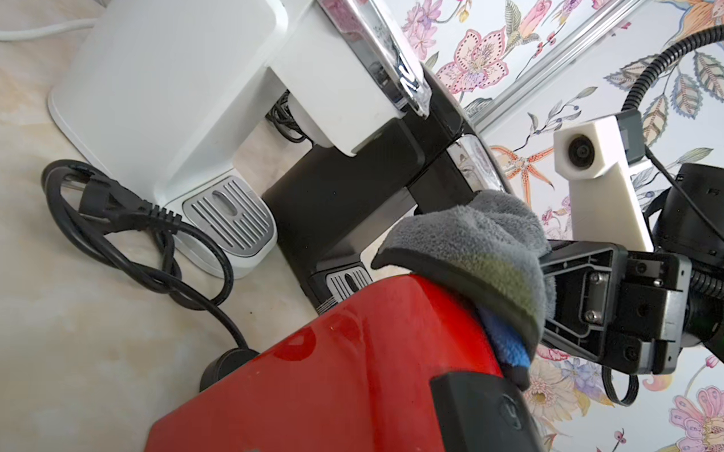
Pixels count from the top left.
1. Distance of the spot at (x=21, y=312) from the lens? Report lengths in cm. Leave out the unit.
22.4
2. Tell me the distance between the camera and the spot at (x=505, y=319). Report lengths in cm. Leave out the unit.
16.2
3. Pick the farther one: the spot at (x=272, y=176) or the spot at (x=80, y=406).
spot at (x=272, y=176)
